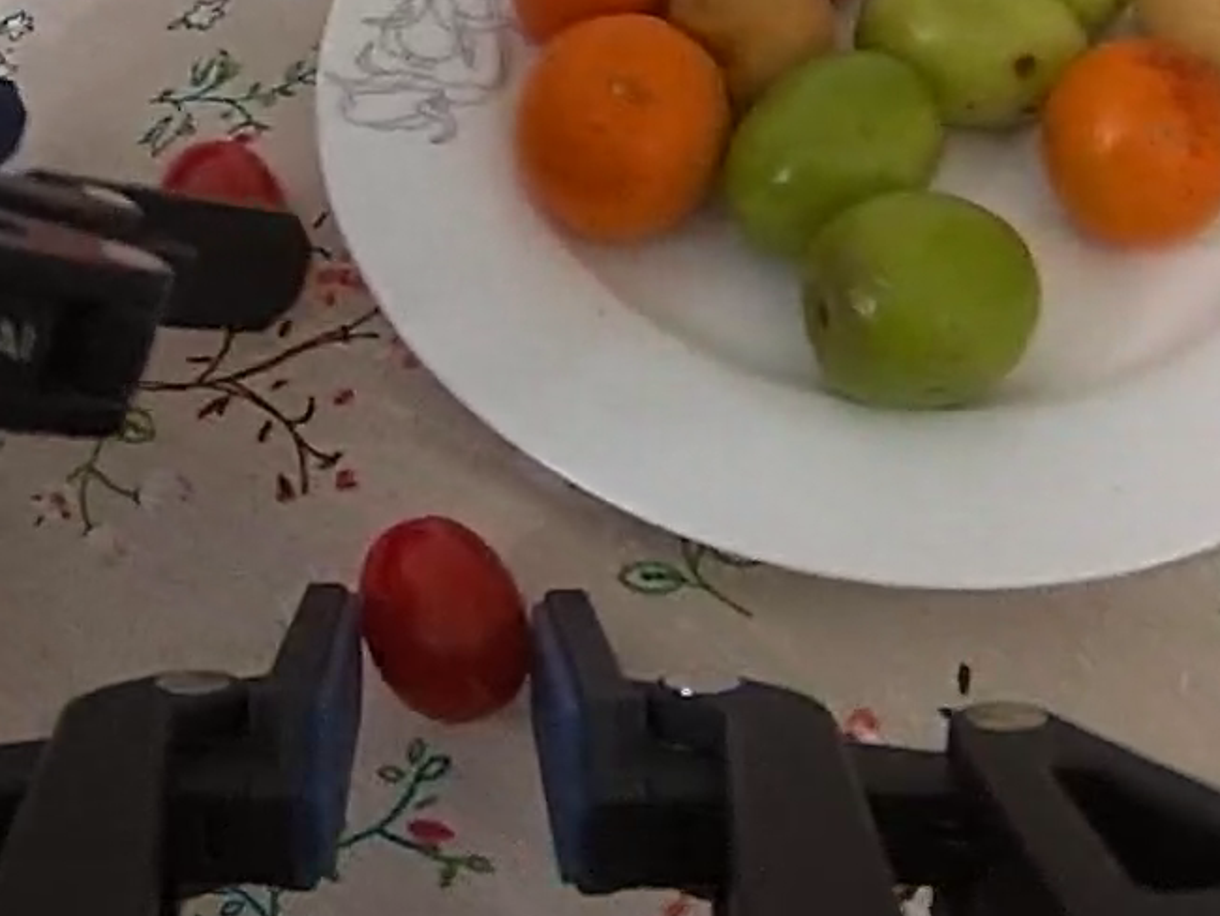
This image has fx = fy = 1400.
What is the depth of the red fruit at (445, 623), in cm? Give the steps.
Actual size: about 2.1 cm
Endpoints: (428, 519), (461, 721)
Size in pixels = sqrt((461 - 428)^2 + (721 - 519)^2) = 205 px
Distance from the camera = focal length * actual size / size in pixels = 1400 * 2.1 / 205 = 14.3 cm
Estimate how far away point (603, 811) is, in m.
0.092
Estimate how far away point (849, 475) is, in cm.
18.1
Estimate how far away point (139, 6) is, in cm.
29.4
